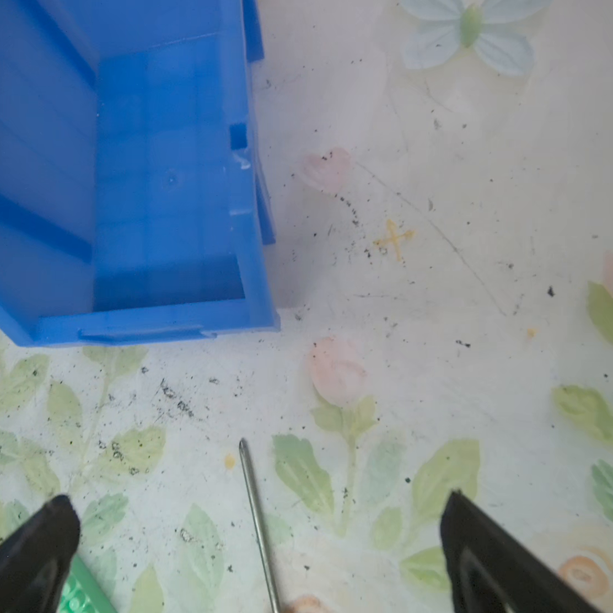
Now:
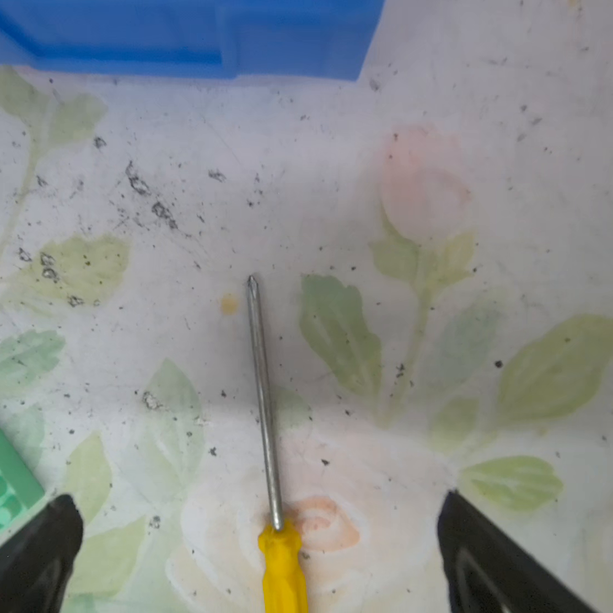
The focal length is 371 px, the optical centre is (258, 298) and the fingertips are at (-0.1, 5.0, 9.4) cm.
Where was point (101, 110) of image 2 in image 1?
[144, 351]
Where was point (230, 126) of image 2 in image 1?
[218, 351]
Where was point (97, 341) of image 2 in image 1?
[148, 497]
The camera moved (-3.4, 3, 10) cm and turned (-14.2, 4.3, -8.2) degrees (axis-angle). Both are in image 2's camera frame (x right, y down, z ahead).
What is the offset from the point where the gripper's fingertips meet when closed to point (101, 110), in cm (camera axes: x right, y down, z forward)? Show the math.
Same point in image 1: (144, 351)
Lens distortion: small, but non-square pixels can throw off triangulation
Estimated depth ≈ 15.2 cm
Right of the camera ≈ -6.4 cm
Down from the camera ≈ -7.2 cm
From the fingertips = (right, down, depth) - fingertips = (-6.4, -7.2, 15.2) - (-0.1, 5.0, 9.4) = (-6.3, -12.2, 5.8) cm
Between the fingers? no
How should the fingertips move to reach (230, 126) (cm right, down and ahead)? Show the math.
Same point in image 1: (218, 351)
Lens distortion: small, but non-square pixels can throw off triangulation
Estimated depth ≈ 14.8 cm
Right of the camera ≈ -1.1 cm
Down from the camera ≈ -6.4 cm
From the fingertips = (right, down, depth) - fingertips = (-1.1, -6.4, 14.8) - (-0.1, 5.0, 9.4) = (-1.0, -11.4, 5.4) cm
Between the fingers? no
